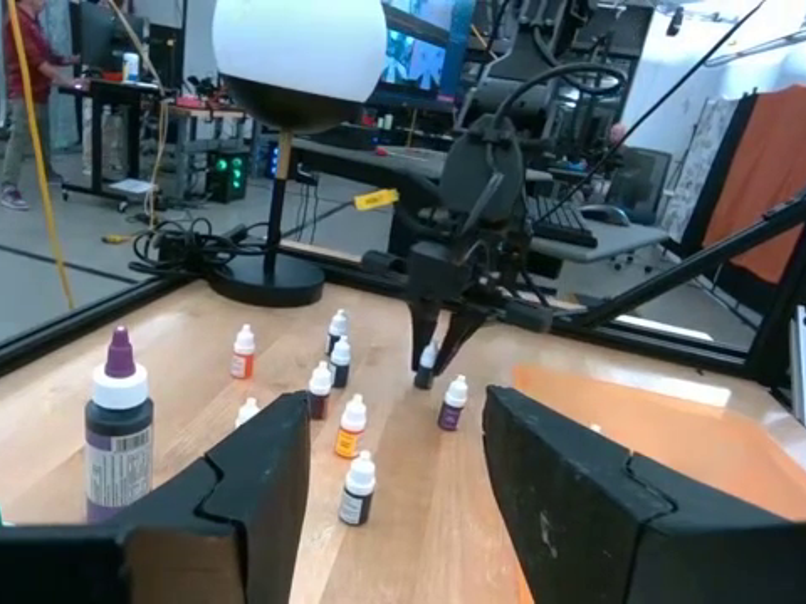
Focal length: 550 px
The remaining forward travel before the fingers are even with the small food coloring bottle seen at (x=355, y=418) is 24.9 centimeters.
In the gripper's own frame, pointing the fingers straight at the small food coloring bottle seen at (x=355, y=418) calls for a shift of 0.2 centimeters left and 15.6 centimeters down.
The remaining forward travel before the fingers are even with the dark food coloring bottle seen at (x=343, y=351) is 35.5 centimeters.
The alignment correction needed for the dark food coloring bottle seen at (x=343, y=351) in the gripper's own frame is 1.1 centimeters left and 15.0 centimeters down.
